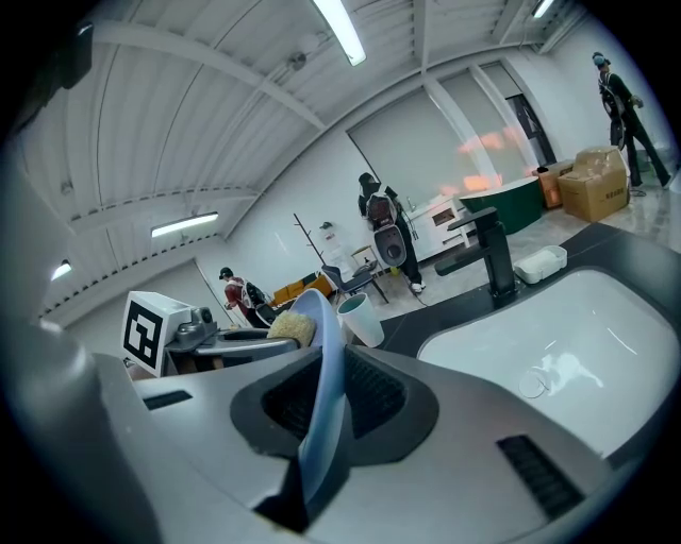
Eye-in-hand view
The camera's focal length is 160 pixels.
Query: How much extra distance from the camera does the surface at (208, 255) have compared with the surface at (450, 180)?
Result: 1.40 m.
Query: Figure out the depth difference between the surface at (366, 132) and the closer surface at (314, 373)
Result: About 2.15 m further away.
Query: please estimate depth for the surface at (256, 146)
Result: It's 1.95 m away.
Query: The surface at (366, 132) to the surface at (222, 190), how far?
Result: Approximately 2.72 m.
Query: Compared with the surface at (222, 190), is the surface at (208, 264) farther from the camera? (yes/no)
Result: yes
Query: Find the real distance, not the image one, between the surface at (450, 180) and the surface at (208, 255).
Result: Somewhere around 5.49 m.
